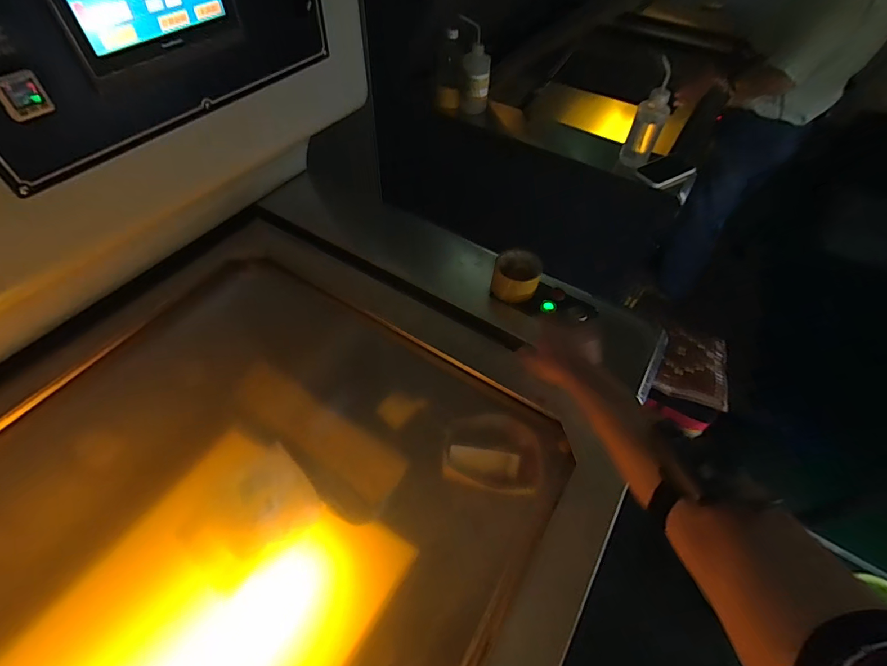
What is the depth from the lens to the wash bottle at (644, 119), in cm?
96.4
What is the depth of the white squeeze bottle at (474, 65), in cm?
111.2
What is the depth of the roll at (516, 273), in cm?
75.5
